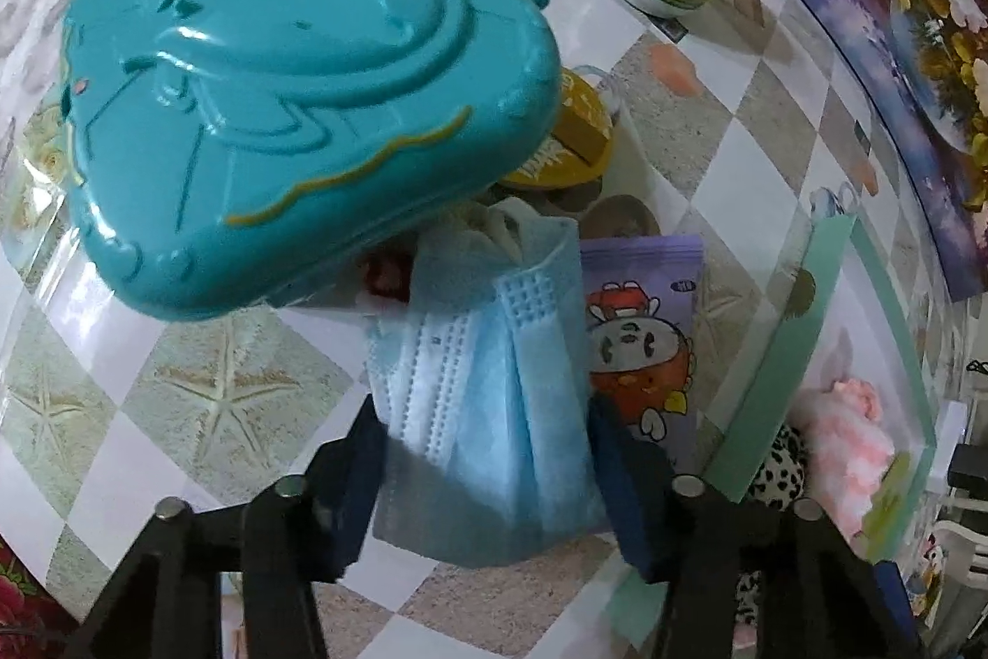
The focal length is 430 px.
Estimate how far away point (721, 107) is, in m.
0.172
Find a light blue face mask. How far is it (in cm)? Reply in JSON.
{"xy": [480, 370], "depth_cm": 9.8}
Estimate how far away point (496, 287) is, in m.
0.093
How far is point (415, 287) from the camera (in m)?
0.100
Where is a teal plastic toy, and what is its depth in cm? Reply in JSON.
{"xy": [321, 55], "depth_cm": 4.4}
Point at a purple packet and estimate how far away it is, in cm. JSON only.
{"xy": [639, 282], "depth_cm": 13.2}
